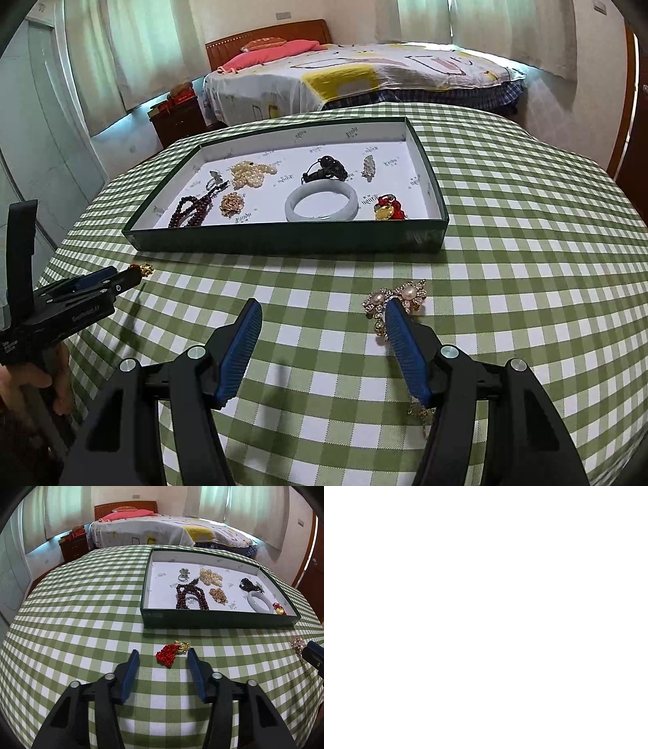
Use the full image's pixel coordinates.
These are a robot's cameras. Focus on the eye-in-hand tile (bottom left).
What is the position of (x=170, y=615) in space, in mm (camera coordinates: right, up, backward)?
(7, 7, -133)

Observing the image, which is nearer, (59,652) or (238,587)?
(59,652)

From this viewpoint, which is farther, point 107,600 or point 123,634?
point 107,600

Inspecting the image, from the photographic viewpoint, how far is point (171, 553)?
268 millimetres

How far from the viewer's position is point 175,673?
0.392ft

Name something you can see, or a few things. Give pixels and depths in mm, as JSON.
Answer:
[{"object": "checked tablecloth", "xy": [81, 617], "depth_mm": 161}]

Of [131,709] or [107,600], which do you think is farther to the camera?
[107,600]

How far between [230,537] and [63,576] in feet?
3.767

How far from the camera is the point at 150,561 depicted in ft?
0.773

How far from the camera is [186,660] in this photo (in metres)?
0.129

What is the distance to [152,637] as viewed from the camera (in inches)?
5.78

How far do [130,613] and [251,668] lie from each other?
0.593ft

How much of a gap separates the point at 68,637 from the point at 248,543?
5.333ft

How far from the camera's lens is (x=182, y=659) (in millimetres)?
130

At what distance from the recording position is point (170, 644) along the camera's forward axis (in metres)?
0.128

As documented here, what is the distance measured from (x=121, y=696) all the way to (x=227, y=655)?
0.124m

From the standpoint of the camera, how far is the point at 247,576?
0.910ft

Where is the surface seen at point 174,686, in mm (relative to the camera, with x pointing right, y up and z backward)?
(11, -65, -110)
